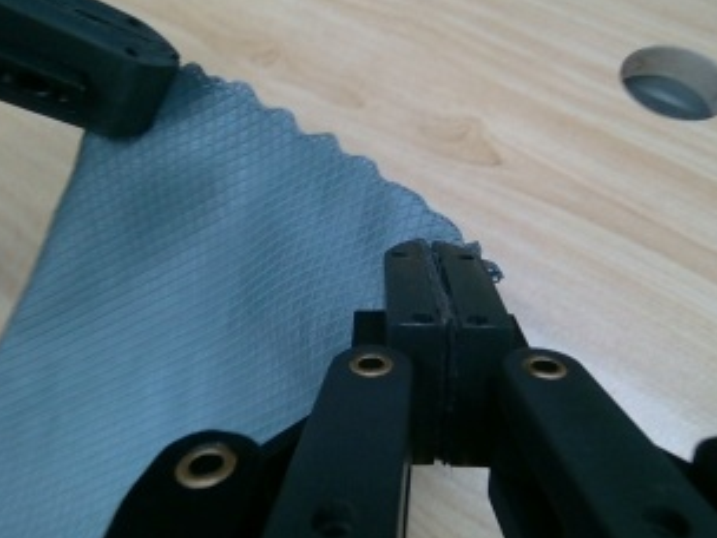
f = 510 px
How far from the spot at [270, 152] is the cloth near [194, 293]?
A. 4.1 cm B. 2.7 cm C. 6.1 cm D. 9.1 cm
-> A
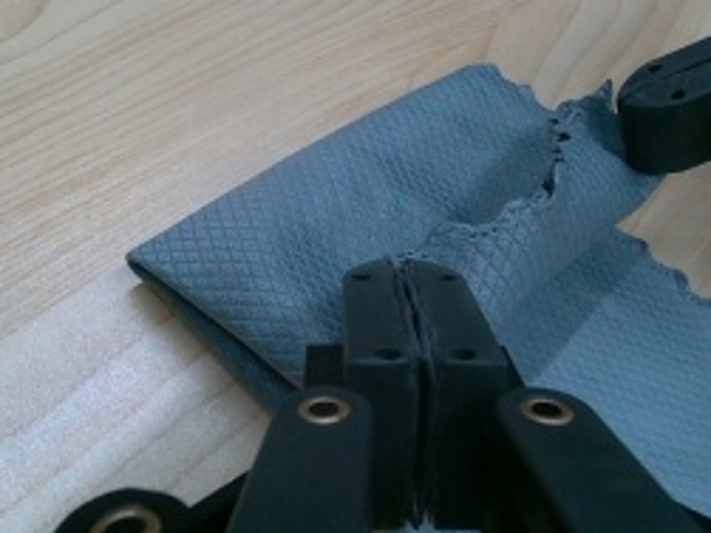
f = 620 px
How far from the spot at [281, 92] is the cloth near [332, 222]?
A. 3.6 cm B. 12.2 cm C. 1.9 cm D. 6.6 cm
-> D
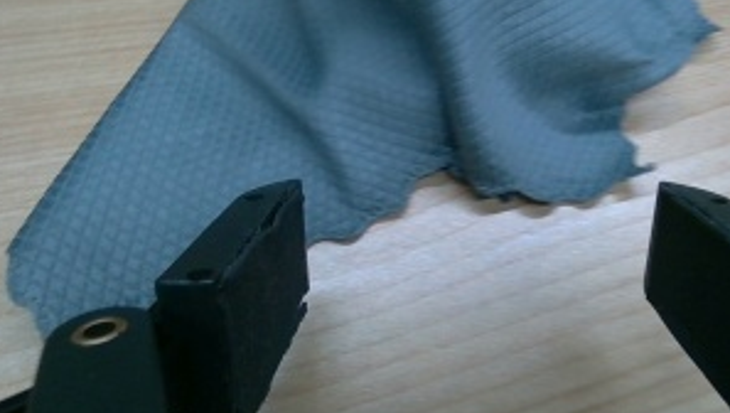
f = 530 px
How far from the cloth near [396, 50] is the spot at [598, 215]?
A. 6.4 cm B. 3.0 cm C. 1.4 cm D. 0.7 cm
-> A
